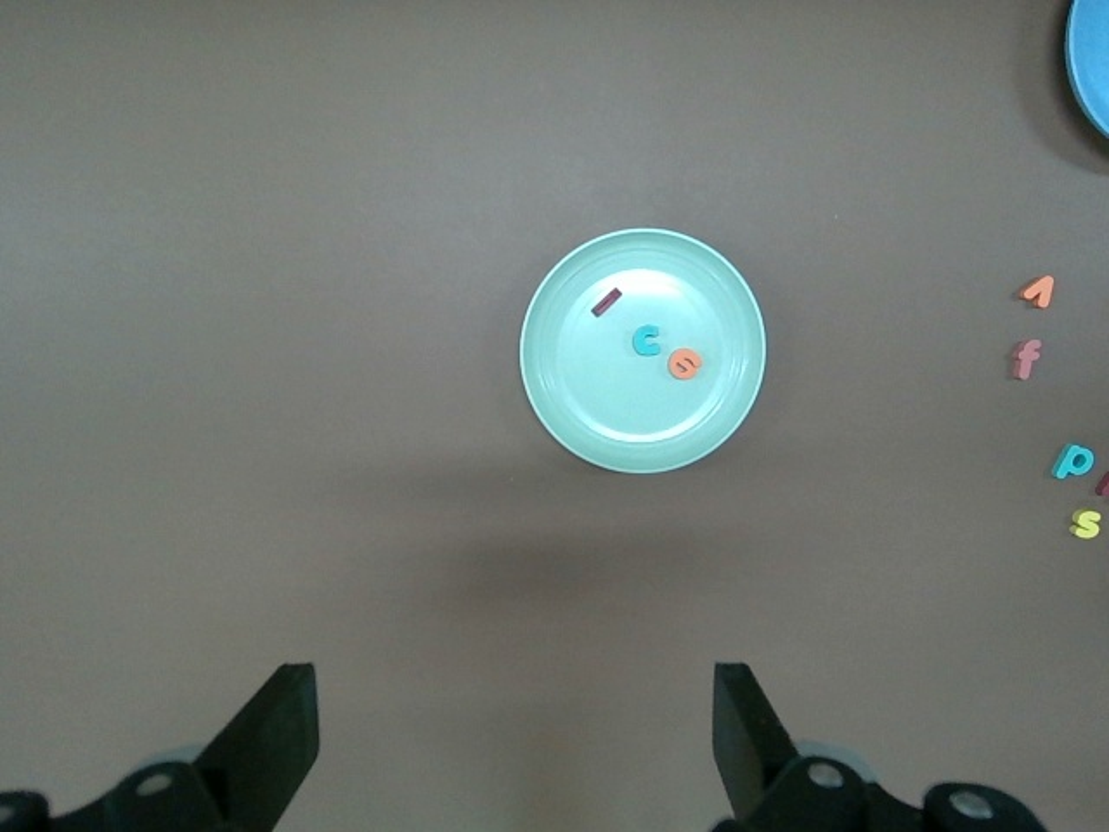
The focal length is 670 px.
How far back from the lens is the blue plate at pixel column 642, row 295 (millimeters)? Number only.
550

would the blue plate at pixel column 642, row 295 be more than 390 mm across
Nope

